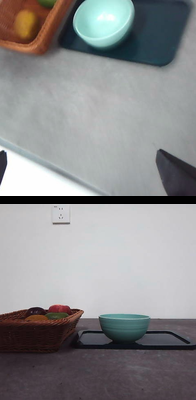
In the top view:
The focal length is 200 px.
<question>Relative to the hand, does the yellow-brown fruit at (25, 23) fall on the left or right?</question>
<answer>left</answer>
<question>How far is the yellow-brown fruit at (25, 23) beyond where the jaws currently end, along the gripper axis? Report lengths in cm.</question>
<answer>41.0</answer>
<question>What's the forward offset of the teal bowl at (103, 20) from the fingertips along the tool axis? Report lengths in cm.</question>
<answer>39.6</answer>
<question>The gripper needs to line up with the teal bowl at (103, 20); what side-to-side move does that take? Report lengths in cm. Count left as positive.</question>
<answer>-5.0</answer>
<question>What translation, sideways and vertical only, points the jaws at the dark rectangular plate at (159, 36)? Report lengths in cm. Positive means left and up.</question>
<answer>[-15.7, 5.6]</answer>
